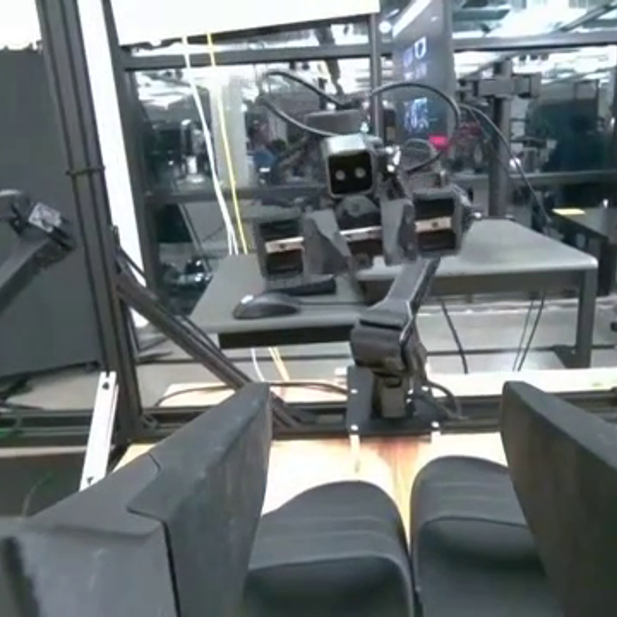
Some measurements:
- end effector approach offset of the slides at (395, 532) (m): 0.14
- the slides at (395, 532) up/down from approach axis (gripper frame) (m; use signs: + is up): -0.16
